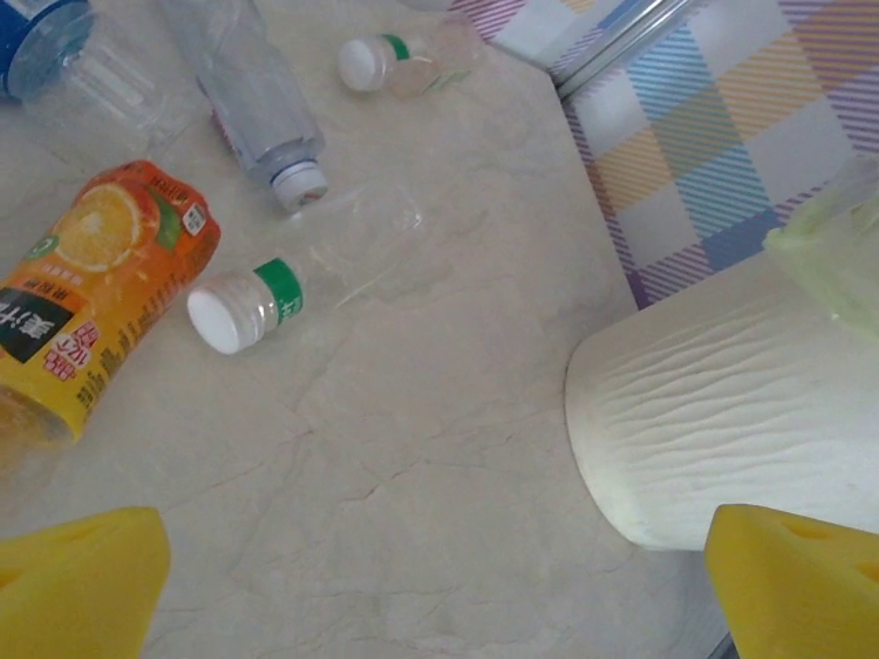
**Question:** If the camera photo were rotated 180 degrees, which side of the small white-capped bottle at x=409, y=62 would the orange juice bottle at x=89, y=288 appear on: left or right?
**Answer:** right

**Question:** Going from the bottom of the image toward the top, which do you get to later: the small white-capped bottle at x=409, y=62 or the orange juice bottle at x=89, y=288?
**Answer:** the small white-capped bottle

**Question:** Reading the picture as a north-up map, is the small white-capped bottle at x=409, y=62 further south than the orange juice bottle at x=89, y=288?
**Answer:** no

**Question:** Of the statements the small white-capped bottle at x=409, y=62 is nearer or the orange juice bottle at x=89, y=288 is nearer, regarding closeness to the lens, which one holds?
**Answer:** the orange juice bottle is nearer

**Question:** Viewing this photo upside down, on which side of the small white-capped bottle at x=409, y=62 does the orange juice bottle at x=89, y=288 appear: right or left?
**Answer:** right

